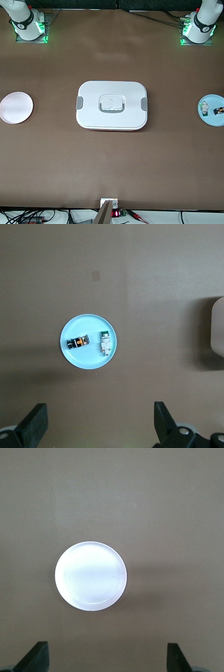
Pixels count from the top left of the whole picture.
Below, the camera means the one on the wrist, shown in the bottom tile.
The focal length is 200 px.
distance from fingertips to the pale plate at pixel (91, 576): 15.3 inches
